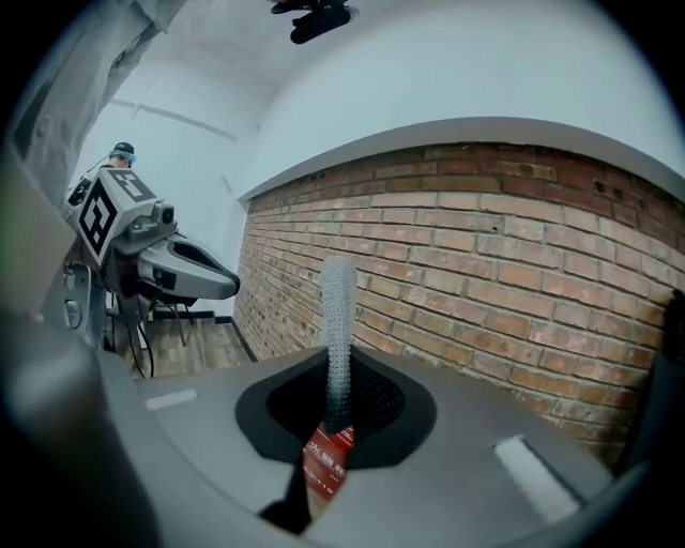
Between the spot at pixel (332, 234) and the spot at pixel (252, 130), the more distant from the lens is the spot at pixel (252, 130).
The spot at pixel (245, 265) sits 144.2 cm from the camera.
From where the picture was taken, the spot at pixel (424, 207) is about 44.7 cm away.
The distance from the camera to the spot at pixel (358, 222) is 60.6 cm.
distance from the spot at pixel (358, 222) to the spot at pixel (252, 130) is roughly 205.7 cm
